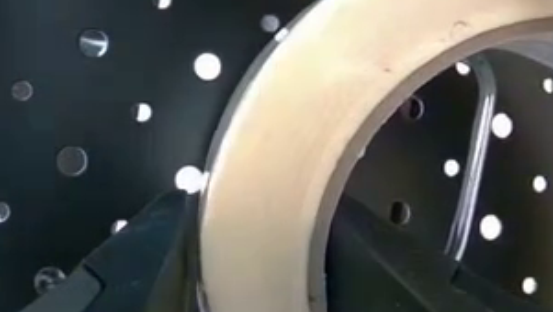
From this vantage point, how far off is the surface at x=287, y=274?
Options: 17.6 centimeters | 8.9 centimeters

8.9 centimeters

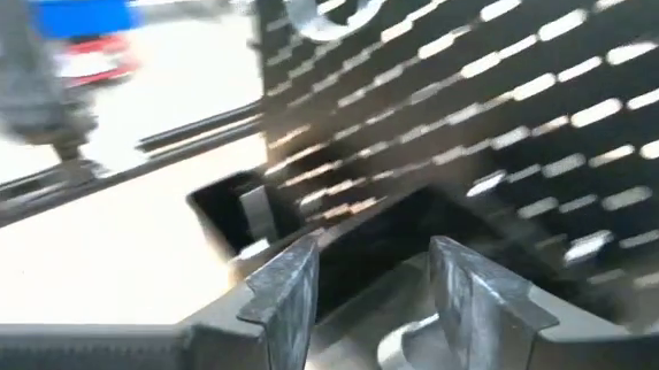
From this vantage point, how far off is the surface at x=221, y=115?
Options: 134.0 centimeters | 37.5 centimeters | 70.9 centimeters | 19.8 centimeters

70.9 centimeters

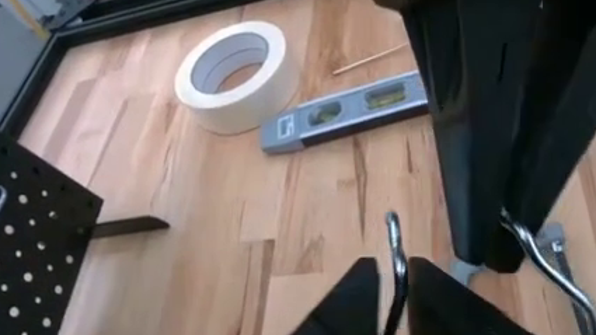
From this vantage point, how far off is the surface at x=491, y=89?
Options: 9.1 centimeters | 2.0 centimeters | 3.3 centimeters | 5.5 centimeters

9.1 centimeters

